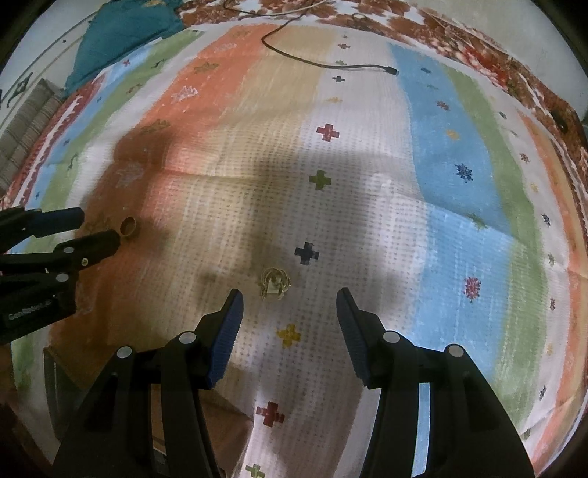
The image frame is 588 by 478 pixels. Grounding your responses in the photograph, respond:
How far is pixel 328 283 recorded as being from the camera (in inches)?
5.69

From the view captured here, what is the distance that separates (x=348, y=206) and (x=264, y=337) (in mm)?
107

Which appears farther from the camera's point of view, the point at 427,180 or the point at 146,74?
the point at 146,74

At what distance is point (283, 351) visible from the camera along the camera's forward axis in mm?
131

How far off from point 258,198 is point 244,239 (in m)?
0.03

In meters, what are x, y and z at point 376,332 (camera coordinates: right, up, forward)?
(0.033, -0.037, 0.081)

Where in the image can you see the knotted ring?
[274,284]

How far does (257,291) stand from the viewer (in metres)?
0.14

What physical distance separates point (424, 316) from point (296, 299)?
9.1 cm

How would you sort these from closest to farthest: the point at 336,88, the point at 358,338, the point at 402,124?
the point at 358,338, the point at 402,124, the point at 336,88

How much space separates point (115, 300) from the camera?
13.8 centimetres

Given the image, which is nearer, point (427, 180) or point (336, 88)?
point (427, 180)

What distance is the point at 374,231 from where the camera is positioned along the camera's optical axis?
0.498 ft

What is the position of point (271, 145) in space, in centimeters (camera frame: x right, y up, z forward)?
(-1.9, 8.1, 18.0)

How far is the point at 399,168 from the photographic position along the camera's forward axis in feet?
0.56

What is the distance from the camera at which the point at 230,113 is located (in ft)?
0.66

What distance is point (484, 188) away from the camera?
0.544 feet

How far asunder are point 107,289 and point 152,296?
0.165 feet
